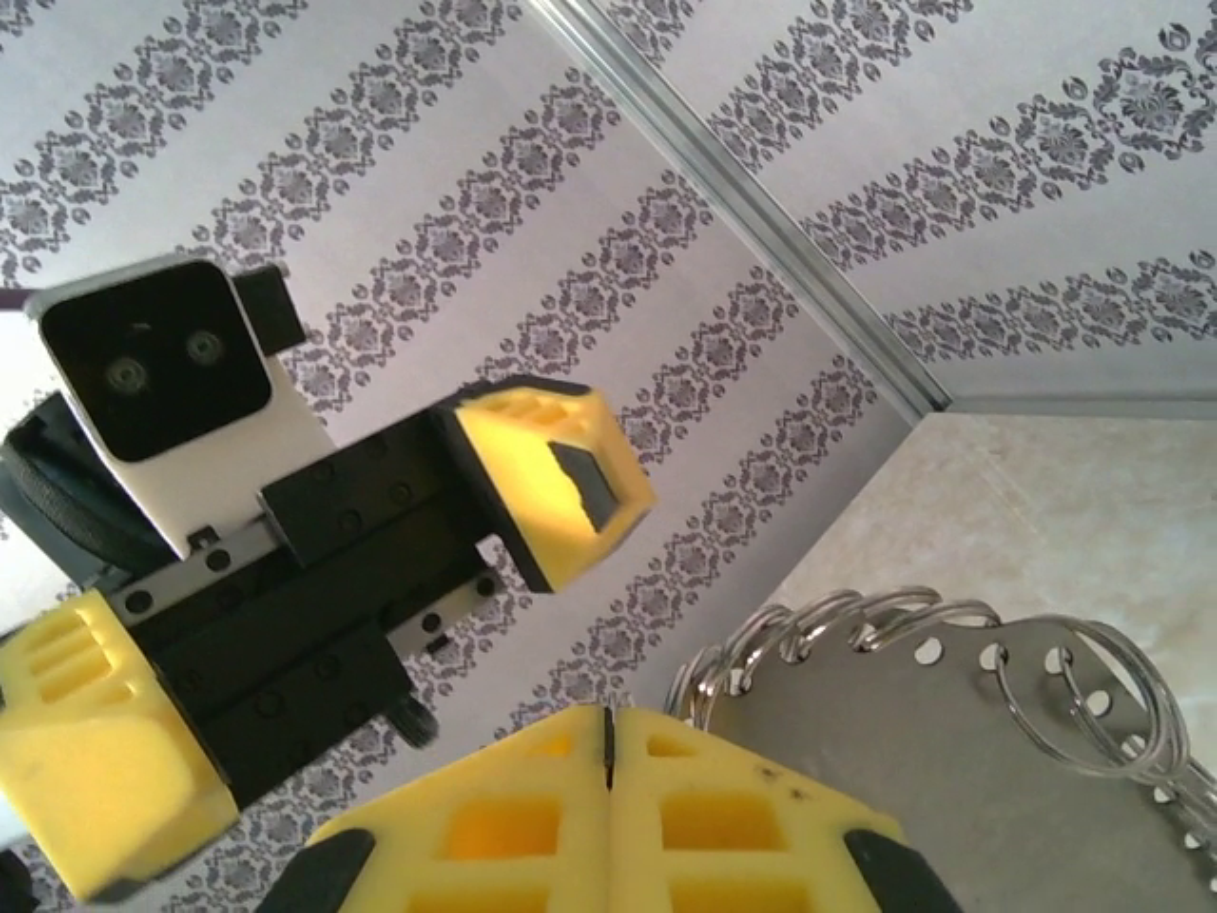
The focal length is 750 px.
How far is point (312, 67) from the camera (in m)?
0.686
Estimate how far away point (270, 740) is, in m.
0.184
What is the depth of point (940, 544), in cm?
61.3
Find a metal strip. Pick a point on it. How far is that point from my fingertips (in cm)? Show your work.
Where the fingertips would meet: at (613, 747), depth ≈ 9.3 cm
Metal strip: at (660, 113), depth ≈ 73.5 cm
Ahead = object depth − fingertip depth = 73.5 − 9.3 = 64.2 cm
Right of the fingertips ≈ 5.1 cm
Down from the fingertips ≈ -38.2 cm
Distance = √(ahead² + right² + down²) = √(64.2² + 5.1² + (-38.2)²) = 74.9 cm
